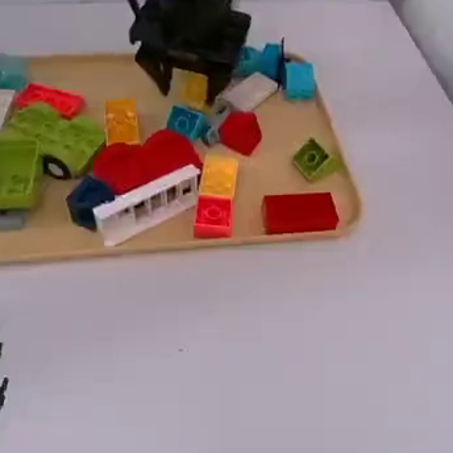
Not the length, the width: how wide is the small yellow block near (219, 179)? A rough figure will do. Reply in plain English. I'd put it at 3 cm.
What's the red block near (286, 212)'s width? A rough figure will do. Reply in plain English. roughly 4 cm
length the red block near (286, 212) please
A rough figure will do. Reply in plain English. I'd put the red block near (286, 212) at 7 cm.
Say the depth of the small yellow block near (219, 179). A rough figure will do. Reply in plain English. About 48 cm from the camera.
